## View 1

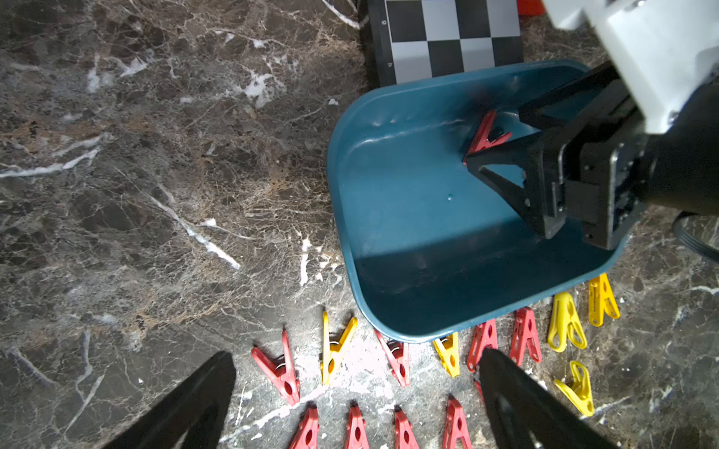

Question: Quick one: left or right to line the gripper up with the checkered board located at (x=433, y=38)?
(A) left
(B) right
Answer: (B)

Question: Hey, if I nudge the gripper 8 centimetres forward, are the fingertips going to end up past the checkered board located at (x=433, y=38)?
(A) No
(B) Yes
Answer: (A)

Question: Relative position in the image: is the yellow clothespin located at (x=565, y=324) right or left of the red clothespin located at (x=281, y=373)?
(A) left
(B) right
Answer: (B)

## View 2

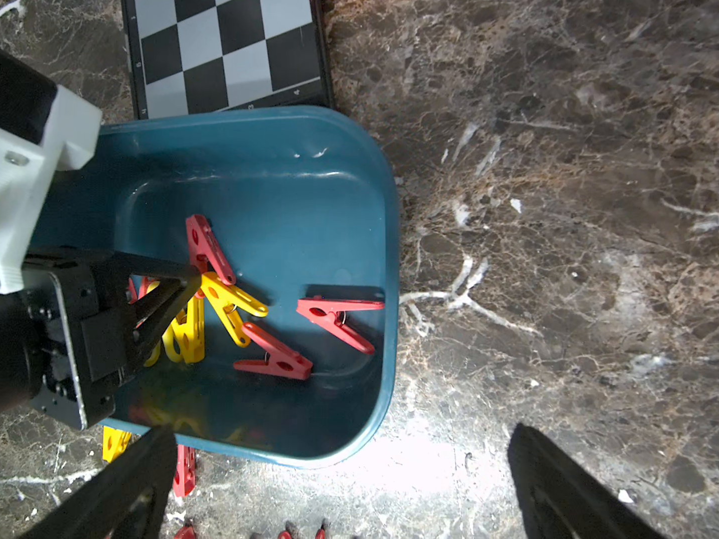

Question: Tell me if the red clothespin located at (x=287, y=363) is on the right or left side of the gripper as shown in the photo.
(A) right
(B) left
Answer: (B)

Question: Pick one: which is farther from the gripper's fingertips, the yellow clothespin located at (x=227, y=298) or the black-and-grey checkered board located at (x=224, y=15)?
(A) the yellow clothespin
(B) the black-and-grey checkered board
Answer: (B)

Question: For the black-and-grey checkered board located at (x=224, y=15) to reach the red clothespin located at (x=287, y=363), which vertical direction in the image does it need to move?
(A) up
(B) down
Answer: (B)

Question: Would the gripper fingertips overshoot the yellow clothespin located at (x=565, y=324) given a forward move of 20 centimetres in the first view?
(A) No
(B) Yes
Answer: (B)

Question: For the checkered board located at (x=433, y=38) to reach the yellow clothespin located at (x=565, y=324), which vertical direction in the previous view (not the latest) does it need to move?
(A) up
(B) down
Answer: (B)

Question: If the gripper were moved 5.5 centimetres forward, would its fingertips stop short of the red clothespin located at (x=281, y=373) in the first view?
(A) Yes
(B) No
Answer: (A)

